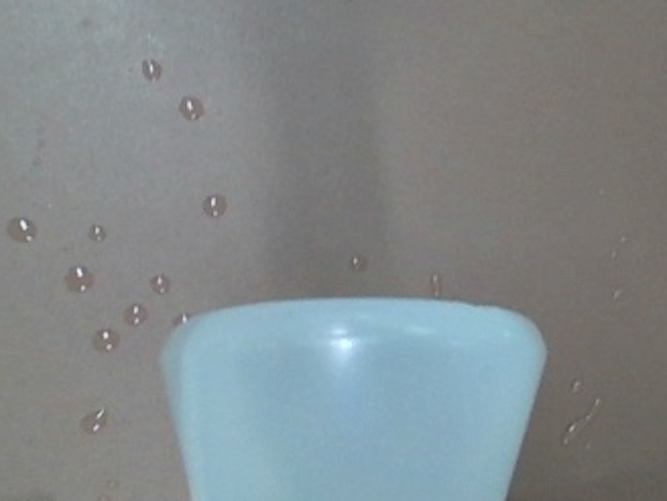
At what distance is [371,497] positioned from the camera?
12.8cm

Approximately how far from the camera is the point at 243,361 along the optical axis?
13.6 centimetres

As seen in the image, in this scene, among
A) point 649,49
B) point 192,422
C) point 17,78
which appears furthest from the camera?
point 649,49

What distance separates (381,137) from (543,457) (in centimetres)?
17.5

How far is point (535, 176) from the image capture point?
37.2 centimetres

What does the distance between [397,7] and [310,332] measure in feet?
0.863

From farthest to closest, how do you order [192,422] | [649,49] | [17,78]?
[649,49] > [17,78] > [192,422]

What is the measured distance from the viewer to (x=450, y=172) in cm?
36.8

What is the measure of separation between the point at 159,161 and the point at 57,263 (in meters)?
0.062

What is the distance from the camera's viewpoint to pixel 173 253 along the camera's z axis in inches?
14.10

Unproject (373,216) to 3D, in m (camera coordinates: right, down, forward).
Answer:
(0.019, -0.015, 0.366)

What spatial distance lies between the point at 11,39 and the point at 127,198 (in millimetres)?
81

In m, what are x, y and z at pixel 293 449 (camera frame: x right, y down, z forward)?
(-0.006, 0.033, 0.130)

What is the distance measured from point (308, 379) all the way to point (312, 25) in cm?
25.9

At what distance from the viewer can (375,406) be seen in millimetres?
132

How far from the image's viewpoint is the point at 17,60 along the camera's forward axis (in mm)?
350

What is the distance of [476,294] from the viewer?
0.371m

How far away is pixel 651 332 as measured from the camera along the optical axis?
1.250 ft

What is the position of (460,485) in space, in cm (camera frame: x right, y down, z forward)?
(2.2, 4.0, 13.3)

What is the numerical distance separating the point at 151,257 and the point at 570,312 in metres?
0.199

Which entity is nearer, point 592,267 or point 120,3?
point 120,3

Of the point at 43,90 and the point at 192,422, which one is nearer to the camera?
the point at 192,422

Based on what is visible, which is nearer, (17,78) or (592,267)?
(17,78)
